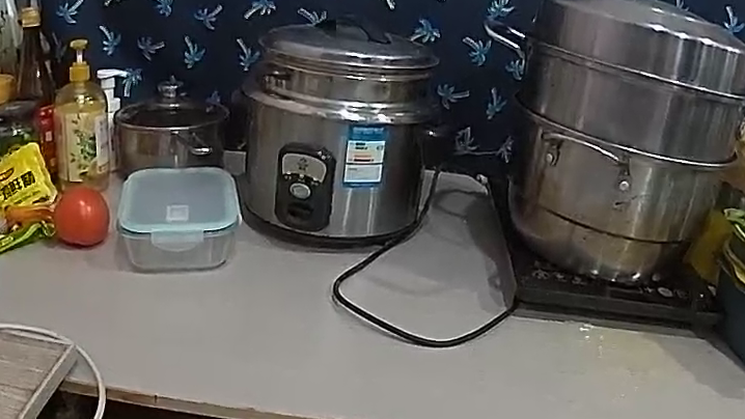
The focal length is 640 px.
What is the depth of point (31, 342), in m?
0.545
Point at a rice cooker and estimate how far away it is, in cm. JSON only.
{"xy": [338, 133], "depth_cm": 73.6}
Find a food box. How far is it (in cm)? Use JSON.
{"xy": [175, 220], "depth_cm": 71.4}
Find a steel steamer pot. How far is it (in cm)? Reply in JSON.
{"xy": [630, 144], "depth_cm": 63.9}
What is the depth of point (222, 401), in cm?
55.4
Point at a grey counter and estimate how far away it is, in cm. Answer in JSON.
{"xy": [473, 363], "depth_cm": 64.5}
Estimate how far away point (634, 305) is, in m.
0.722
